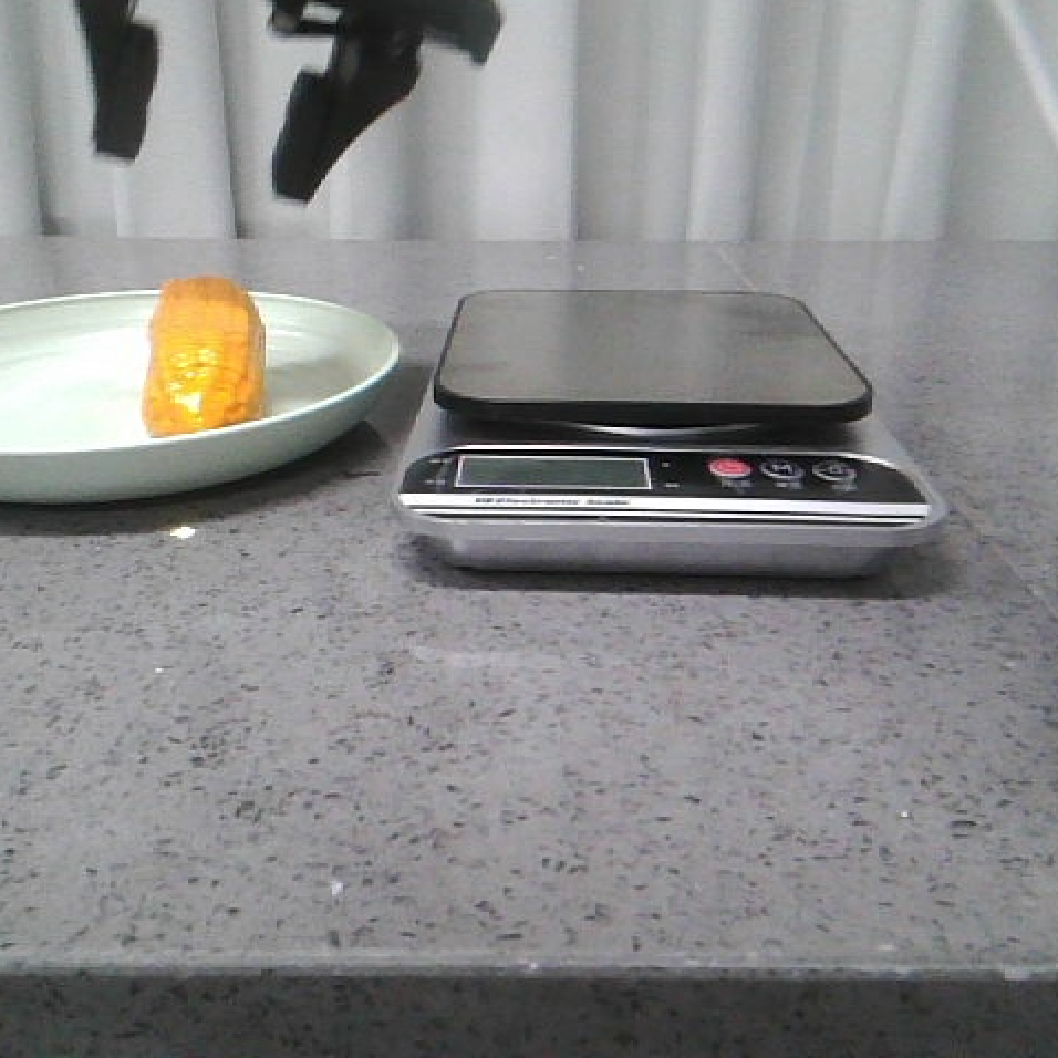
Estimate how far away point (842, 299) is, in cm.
83.5
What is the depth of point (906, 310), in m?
0.777
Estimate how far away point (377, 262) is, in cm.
76.9
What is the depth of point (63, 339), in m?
0.468
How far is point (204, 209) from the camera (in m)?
0.755
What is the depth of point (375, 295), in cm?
77.9
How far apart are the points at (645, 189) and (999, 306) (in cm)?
29.3
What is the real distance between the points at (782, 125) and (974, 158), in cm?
15.5
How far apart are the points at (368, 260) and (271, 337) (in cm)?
31.2
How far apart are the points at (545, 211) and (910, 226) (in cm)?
25.4
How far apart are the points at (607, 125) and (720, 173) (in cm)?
11.1
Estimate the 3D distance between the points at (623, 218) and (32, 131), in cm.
43.0
